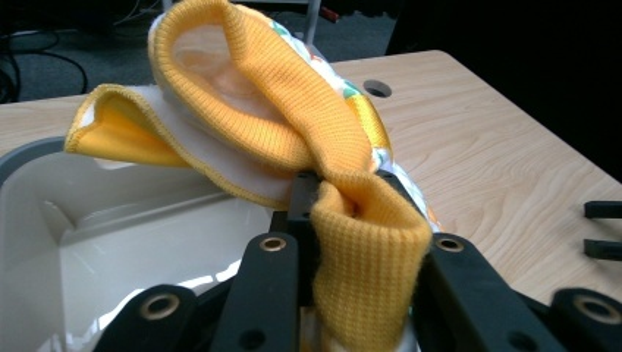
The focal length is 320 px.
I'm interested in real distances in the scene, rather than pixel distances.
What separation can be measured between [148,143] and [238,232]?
187 mm

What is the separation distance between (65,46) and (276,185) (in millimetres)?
1885

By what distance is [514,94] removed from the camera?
3.310 ft

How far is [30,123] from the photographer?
0.333 meters

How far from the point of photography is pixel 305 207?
0.276ft

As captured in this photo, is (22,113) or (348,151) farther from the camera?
(22,113)

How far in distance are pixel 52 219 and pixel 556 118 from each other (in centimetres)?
114.7

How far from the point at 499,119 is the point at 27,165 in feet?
2.014

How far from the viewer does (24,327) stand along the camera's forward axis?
18.2cm

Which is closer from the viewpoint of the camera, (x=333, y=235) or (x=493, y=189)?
(x=333, y=235)

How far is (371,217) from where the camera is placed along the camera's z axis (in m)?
0.085

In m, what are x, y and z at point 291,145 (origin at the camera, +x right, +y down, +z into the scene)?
(-0.007, -0.010, 0.106)

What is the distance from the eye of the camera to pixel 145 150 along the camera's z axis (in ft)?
0.413

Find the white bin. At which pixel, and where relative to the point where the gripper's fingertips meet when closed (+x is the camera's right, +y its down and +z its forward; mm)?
(110, 235), offset (-182, 43, 159)

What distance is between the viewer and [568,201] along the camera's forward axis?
436mm

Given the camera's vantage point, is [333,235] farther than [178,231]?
No

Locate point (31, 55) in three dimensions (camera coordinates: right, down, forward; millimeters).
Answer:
(-1244, -540, 1407)

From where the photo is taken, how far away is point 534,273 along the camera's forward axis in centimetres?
34.4
